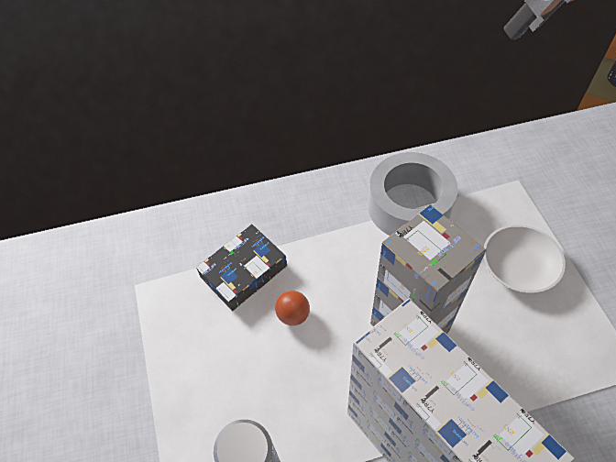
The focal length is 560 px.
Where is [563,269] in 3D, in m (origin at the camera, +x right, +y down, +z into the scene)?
(0.310, 0.046, 0.699)

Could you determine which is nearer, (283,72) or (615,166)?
(615,166)

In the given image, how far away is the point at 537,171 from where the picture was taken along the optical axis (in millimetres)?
810

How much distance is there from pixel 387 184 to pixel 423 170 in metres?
0.051

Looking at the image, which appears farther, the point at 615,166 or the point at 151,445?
the point at 615,166

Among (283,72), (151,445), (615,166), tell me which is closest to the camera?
(151,445)

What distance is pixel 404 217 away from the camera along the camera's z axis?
2.354ft

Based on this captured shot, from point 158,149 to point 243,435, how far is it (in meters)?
0.759

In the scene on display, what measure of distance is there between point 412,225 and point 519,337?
246mm

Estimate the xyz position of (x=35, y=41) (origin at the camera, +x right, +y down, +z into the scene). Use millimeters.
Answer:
(-429, -298, 861)

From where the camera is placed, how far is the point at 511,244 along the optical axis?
0.740 meters

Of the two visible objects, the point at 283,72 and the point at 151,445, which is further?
the point at 283,72

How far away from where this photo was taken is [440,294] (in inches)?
20.23

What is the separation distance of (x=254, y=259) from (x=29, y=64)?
525mm

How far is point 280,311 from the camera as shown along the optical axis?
0.669 metres

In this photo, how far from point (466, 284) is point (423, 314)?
11.9 cm

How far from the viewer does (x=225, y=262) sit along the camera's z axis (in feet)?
2.336

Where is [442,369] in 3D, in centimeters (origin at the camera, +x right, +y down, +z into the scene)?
(10.3, 10.7, 43.7)

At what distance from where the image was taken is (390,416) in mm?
491

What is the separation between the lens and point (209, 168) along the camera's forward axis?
47.63 inches

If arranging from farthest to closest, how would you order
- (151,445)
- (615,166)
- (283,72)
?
(283,72), (615,166), (151,445)

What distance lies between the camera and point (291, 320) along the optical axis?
667 mm

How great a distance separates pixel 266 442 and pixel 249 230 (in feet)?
1.016
